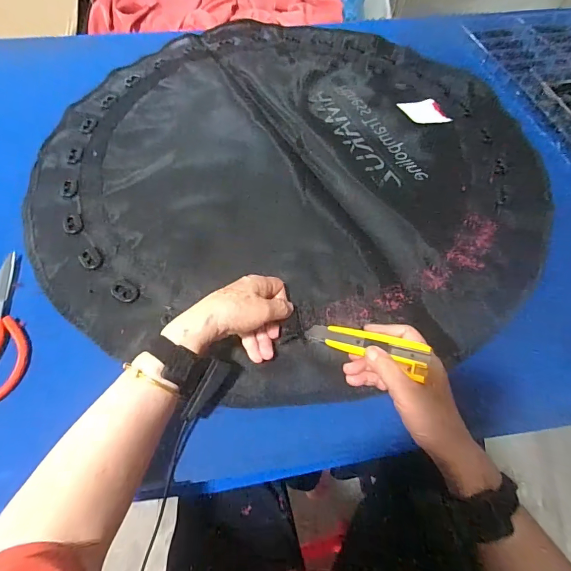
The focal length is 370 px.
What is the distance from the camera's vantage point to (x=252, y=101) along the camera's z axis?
2.466 feet

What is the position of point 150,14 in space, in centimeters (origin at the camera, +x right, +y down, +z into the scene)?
(-51.2, -103.4, 133.3)

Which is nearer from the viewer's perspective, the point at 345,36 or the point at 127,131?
the point at 127,131

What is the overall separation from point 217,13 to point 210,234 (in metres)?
1.276

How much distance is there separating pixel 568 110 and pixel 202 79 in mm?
730

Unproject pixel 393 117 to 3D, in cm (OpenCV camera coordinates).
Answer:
(21.6, -33.8, 71.1)

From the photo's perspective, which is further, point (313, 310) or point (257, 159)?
point (257, 159)

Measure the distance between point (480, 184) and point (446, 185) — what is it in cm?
5.8

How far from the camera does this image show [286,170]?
0.656m

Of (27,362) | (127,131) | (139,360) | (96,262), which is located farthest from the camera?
(127,131)

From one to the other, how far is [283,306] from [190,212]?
24.3cm

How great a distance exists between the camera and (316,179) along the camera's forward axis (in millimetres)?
647

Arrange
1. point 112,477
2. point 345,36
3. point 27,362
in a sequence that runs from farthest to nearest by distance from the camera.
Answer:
point 345,36 → point 27,362 → point 112,477

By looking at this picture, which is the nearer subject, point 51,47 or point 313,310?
point 313,310

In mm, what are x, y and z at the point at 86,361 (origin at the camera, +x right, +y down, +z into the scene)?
(-253, 93, 496)

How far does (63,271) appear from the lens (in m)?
0.550

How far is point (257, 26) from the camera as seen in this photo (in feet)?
3.015

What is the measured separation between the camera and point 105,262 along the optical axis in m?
0.555

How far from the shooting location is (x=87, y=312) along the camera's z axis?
20.40 inches

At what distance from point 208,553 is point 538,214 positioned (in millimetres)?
690

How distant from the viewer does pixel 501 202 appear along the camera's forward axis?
601mm

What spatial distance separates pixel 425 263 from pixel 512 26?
80.2 centimetres

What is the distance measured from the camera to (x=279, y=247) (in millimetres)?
571
